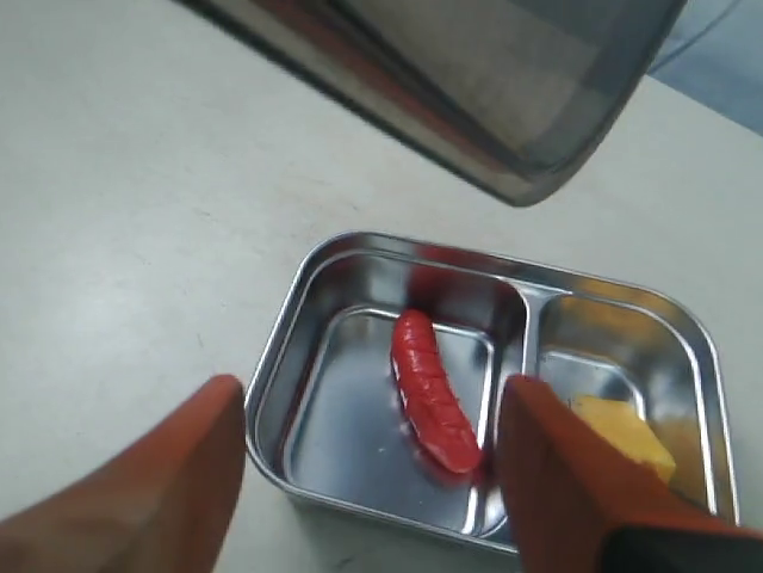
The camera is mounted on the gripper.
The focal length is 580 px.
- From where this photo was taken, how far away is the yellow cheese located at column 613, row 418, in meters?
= 0.313
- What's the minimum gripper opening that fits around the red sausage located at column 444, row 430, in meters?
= 0.027
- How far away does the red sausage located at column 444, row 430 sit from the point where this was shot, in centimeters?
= 31.1
